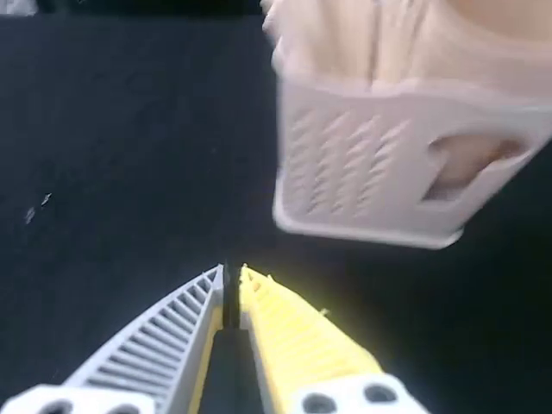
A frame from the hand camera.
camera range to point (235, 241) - 30.5 cm
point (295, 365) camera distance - 8.3 cm
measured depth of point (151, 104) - 38.1 cm
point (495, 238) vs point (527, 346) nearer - Point (527, 346)
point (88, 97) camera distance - 38.6 cm
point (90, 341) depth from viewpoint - 26.7 cm
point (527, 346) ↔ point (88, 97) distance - 42.2 cm
